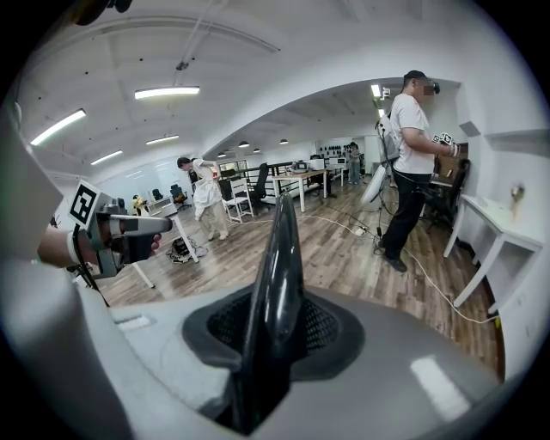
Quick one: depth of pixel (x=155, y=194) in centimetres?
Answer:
Around 420cm.
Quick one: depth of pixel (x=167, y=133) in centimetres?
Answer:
Around 412cm.
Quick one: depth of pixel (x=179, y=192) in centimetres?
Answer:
Around 510cm.
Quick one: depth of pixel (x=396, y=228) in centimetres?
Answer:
Around 107cm.
